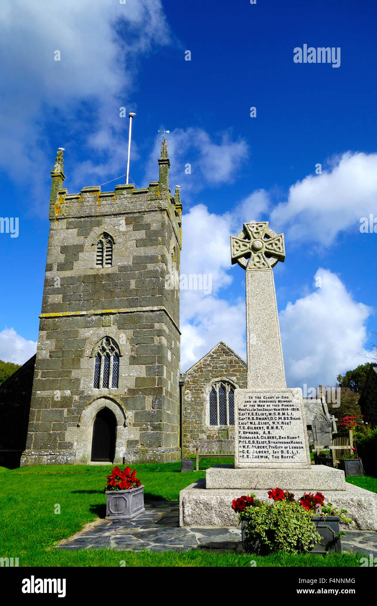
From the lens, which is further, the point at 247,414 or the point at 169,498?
the point at 169,498

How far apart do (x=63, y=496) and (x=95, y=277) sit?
10.0 m

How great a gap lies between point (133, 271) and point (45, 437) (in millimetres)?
7602

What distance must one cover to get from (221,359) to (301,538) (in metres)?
18.0

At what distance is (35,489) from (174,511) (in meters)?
4.84

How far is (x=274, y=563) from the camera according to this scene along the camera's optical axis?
4.03 m

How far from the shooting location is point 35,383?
16.7 m

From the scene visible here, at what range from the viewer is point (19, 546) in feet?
17.0

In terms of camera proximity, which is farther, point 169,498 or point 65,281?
point 65,281

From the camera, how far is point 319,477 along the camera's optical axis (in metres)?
5.91

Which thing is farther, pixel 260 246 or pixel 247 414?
pixel 260 246

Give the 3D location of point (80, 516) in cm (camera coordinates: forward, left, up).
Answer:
(702, 190, -375)

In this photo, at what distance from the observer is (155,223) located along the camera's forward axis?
17609mm

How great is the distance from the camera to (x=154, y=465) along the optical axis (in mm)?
14211

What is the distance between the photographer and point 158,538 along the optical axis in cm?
546

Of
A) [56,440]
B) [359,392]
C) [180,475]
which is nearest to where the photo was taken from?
[180,475]

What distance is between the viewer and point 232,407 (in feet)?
70.0

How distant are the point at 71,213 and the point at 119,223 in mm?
2516

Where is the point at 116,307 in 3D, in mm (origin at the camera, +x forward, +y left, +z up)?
(16859, 3047, -175)

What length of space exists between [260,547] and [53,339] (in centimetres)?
1424

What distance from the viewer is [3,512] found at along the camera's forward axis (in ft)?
24.3

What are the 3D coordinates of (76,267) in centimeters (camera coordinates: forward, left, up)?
(1777, 500, 160)

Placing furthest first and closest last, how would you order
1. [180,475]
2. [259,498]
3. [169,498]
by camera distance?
1. [180,475]
2. [169,498]
3. [259,498]
